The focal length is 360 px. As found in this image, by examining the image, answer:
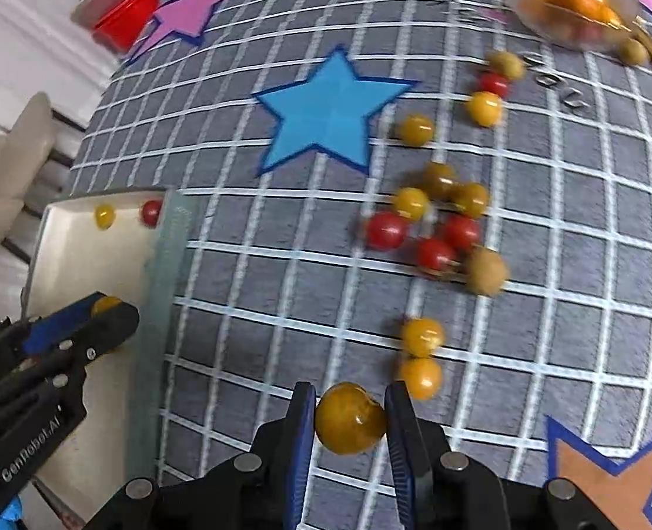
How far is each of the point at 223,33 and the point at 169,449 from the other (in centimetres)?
40.6

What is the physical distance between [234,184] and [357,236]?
0.107 meters

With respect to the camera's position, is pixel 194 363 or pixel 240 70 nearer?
pixel 194 363

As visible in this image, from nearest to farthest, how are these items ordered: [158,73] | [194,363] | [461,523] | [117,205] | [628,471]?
1. [461,523]
2. [628,471]
3. [194,363]
4. [117,205]
5. [158,73]

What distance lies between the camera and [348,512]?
17.6cm

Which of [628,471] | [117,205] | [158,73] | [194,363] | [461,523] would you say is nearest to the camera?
[461,523]

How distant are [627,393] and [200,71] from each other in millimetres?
443

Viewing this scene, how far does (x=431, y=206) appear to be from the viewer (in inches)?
8.13

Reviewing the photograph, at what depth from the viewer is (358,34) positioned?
10.46 inches

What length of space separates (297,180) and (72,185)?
314 mm

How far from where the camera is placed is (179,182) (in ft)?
0.931

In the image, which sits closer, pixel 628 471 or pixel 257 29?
pixel 628 471

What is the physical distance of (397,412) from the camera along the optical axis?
0.089 meters

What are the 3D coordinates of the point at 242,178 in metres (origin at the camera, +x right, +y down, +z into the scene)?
(-0.062, -0.065, 0.260)

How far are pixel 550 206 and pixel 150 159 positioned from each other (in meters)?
0.332

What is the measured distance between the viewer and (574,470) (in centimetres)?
14.1

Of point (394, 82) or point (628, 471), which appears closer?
point (628, 471)

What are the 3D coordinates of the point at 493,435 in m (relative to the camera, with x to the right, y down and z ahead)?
(0.090, 0.090, 0.164)

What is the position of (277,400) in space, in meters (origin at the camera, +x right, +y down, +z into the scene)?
(-0.031, 0.082, 0.209)

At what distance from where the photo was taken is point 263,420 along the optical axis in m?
0.209

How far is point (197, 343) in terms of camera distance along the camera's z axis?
0.779ft

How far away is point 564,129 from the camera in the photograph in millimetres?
191

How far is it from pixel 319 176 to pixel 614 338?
0.693ft
